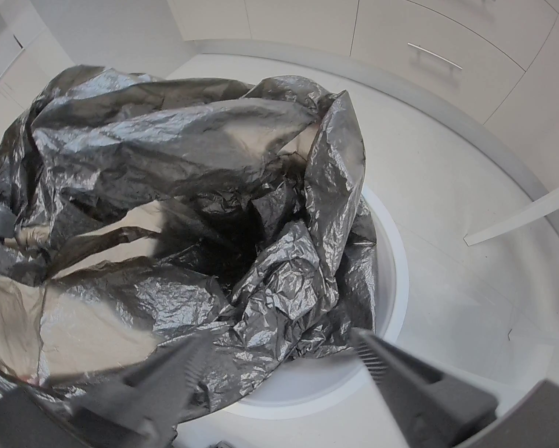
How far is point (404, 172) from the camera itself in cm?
43.2

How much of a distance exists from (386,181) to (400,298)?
14.98 inches

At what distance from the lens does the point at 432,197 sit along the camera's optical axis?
15.96 inches

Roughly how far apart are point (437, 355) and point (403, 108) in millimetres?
712

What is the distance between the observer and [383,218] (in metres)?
0.145

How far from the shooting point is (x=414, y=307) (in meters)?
0.330

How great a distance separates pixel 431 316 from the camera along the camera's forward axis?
317 millimetres

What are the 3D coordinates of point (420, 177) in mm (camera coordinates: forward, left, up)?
(426, -371, 127)

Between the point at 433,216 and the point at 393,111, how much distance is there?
0.361m

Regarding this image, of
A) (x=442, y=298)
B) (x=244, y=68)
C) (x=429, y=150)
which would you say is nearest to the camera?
(x=442, y=298)

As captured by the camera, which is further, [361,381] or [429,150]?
[429,150]

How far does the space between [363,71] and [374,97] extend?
0.310ft

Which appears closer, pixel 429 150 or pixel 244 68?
pixel 429 150

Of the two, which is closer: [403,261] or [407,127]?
[403,261]

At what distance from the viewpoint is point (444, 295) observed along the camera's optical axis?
1.074 ft

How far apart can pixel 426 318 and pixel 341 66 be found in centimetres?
78.1

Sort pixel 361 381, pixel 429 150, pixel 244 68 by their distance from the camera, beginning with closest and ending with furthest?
pixel 361 381, pixel 429 150, pixel 244 68

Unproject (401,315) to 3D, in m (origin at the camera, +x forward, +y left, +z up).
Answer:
(0.122, -0.095, -0.069)

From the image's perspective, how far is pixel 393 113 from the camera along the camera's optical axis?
1.656 ft

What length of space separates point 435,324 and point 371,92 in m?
0.709

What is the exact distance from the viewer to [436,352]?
28.7 cm

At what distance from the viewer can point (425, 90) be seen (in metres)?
0.413

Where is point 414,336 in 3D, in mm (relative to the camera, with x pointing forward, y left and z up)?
(309, -286, -231)
